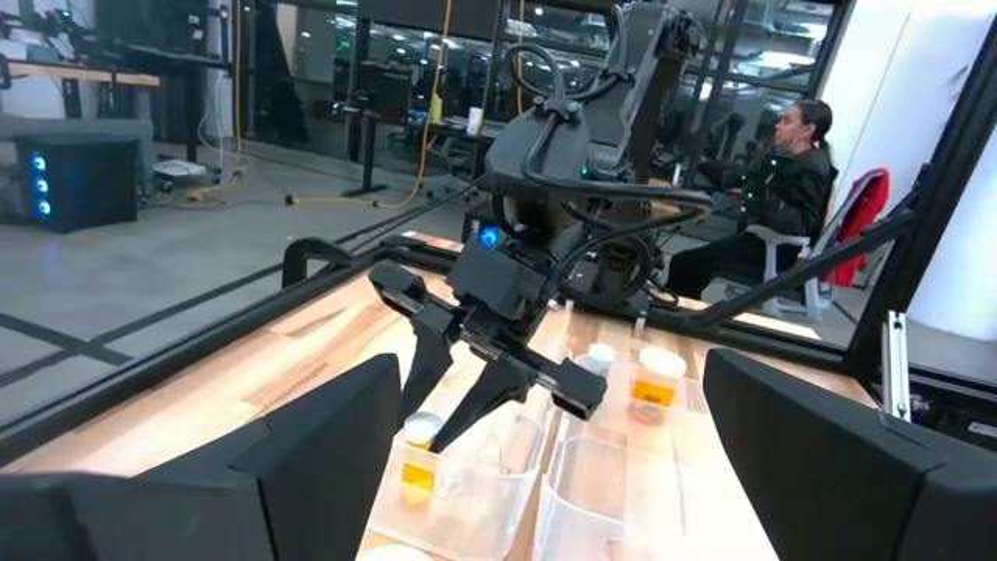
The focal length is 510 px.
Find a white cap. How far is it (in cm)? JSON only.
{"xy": [659, 359], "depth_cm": 50.2}
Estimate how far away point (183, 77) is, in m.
3.69
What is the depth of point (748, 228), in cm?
211.2
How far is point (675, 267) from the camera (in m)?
2.24
